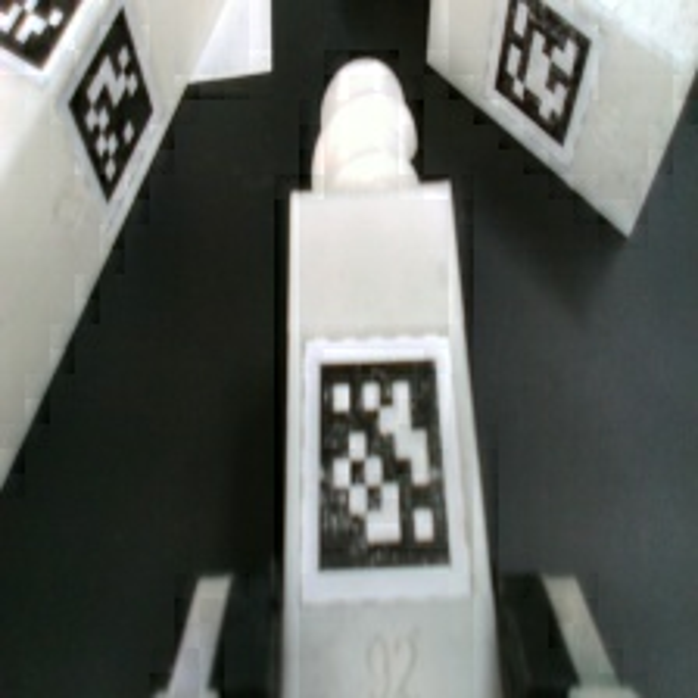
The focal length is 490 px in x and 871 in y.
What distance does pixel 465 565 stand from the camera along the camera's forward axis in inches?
2.75

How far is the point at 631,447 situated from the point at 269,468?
7.8 centimetres

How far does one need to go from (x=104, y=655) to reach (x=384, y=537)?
2.55 inches

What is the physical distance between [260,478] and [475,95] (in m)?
0.080

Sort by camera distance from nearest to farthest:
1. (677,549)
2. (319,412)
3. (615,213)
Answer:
(319,412), (677,549), (615,213)

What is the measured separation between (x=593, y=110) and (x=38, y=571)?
13.6cm

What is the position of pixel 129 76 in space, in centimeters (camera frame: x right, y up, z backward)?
(-5.7, 3.8, -12.5)

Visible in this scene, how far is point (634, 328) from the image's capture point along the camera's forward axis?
114mm

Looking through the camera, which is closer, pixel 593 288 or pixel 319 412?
pixel 319 412

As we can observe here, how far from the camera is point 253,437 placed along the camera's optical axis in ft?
0.367

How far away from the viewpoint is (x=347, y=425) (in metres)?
0.077

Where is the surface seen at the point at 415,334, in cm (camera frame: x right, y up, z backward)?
(1.0, 0.1, -7.9)

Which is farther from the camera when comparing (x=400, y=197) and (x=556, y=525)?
(x=556, y=525)

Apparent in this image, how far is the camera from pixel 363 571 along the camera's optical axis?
0.232 feet

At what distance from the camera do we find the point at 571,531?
10.1cm

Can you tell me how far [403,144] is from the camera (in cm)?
9.1

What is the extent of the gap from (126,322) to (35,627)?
43mm

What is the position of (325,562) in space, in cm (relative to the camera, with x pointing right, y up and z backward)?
(-0.4, -1.8, -7.1)

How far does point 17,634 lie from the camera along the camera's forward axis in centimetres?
10.2

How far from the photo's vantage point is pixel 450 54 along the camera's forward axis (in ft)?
0.435

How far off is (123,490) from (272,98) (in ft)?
0.236

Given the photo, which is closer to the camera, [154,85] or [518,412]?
[518,412]

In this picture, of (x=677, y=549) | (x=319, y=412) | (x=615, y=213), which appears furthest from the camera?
(x=615, y=213)
